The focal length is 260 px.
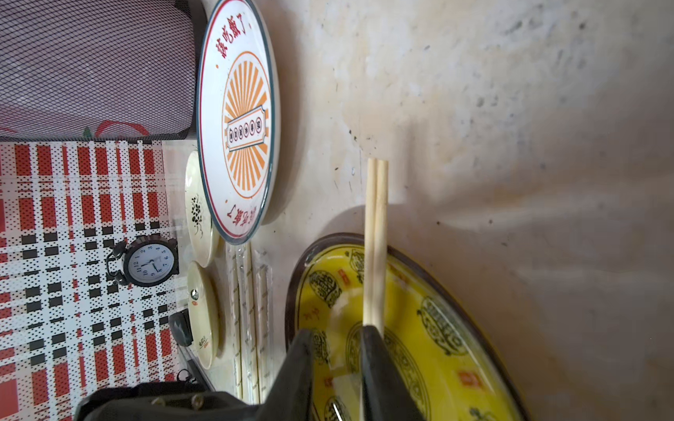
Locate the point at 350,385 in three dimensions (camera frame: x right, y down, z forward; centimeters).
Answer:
(0.8, 10.1, 16.8)

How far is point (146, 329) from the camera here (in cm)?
72.8

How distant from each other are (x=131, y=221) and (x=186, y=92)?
1.845 ft

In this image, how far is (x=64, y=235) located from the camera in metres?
0.636

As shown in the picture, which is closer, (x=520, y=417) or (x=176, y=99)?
(x=520, y=417)

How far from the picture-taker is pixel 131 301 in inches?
27.94

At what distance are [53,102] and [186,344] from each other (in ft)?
1.376

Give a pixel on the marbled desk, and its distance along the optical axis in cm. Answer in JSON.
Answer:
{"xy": [484, 91], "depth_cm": 9.7}

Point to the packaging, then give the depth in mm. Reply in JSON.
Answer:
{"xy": [248, 318], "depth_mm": 293}

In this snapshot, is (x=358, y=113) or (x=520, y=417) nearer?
(x=520, y=417)

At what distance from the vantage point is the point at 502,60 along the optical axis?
9.2cm

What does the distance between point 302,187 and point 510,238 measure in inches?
5.20

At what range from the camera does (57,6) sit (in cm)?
24.3

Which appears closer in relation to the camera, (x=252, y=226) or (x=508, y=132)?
(x=508, y=132)

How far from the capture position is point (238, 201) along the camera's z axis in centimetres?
27.7

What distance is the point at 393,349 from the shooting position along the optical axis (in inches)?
5.29

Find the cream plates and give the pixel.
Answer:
(199, 196)

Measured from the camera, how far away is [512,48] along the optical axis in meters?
0.089

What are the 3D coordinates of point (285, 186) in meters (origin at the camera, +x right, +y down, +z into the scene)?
(-0.040, -0.018, 0.208)
